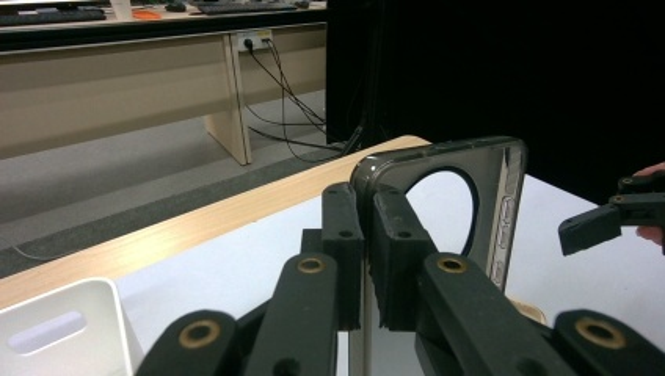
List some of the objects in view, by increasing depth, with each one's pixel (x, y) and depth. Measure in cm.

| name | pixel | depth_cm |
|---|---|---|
| white plastic basket | [82, 328] | 30.4 |
| beige desk | [121, 256] | 41.2 |
| beige desk | [66, 96] | 127.5 |
| black keyboard | [71, 14] | 132.8 |
| white power outlet | [258, 38] | 151.9 |

